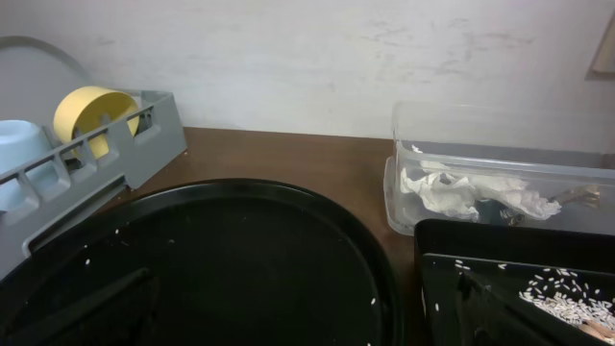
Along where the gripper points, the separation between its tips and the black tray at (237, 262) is 18.2 cm.
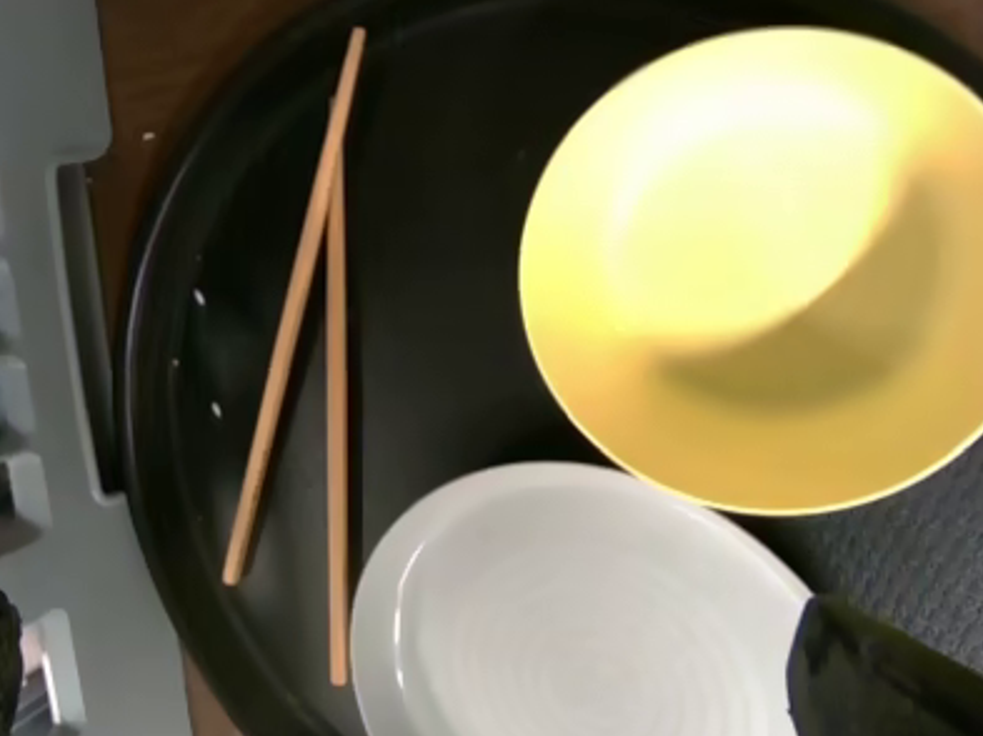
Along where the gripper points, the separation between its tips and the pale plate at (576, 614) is 15.0 cm.
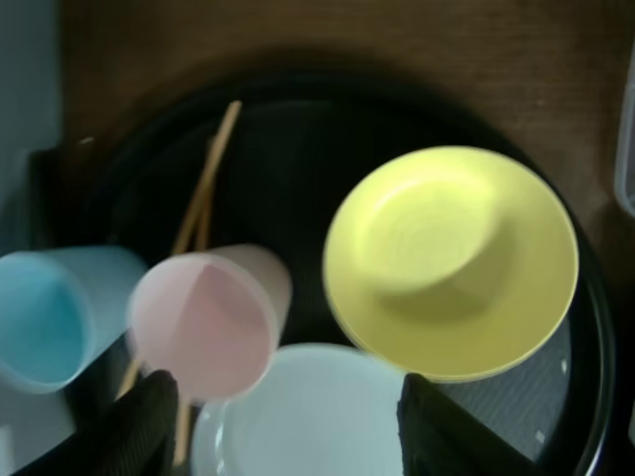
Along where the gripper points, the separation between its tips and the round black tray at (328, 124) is 19.3 cm.
